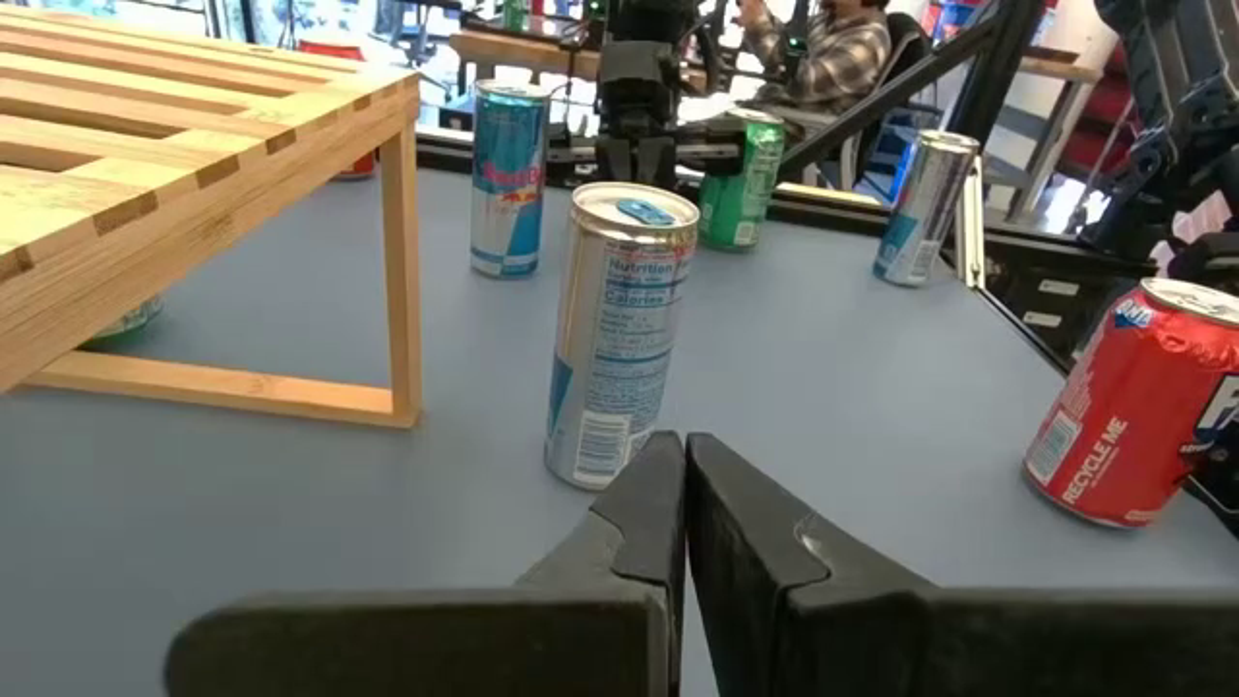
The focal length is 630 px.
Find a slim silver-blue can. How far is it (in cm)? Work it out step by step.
Pixel: (620, 330)
Edges: (559, 331), (672, 345)
Apparent size = √((672 − 559)² + (345 − 331)²) = 114 px
Physical size ≈ 5.1 cm
Distance = focal length × physical size / apparent size = 630 × 5.1 / 114 = 28.2 cm
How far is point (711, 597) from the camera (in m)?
0.085
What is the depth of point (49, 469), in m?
0.257
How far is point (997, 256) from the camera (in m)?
0.736
